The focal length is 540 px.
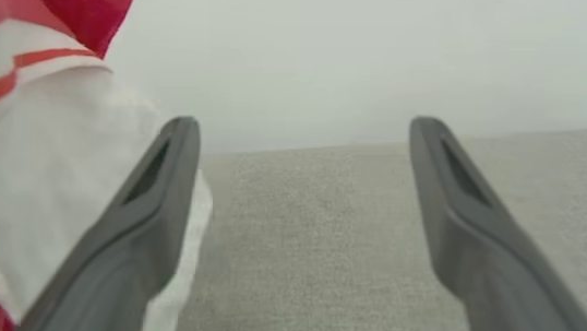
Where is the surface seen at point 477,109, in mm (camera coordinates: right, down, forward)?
(212, -64, 608)

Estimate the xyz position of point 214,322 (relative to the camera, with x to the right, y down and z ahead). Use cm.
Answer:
(-4.1, 8.0, 28.4)

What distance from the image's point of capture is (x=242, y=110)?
0.62 metres

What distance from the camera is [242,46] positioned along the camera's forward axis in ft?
1.90

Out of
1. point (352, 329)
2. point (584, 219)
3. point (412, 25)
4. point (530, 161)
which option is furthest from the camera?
point (412, 25)

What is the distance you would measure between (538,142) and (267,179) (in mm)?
221

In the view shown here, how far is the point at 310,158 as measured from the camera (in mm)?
444

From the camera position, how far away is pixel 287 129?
626mm

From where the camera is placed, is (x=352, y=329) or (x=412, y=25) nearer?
(x=352, y=329)

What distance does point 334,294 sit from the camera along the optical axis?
0.963ft

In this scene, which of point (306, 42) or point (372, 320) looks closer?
point (372, 320)

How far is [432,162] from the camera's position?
9.2 centimetres

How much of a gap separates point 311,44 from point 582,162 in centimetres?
29.7

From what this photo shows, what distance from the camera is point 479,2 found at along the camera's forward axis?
21.57 inches

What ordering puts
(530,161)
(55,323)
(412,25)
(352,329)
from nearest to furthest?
(55,323) < (352,329) < (530,161) < (412,25)

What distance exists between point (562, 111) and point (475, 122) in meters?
0.10

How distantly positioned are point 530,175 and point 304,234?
6.76 inches

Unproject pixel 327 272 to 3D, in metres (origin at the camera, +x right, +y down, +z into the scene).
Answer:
(0.019, 0.059, 0.307)

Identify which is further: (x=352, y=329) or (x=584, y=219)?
(x=584, y=219)

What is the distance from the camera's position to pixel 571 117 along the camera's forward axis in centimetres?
60.9

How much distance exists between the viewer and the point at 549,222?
33.2 centimetres

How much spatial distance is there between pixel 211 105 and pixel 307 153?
0.20m
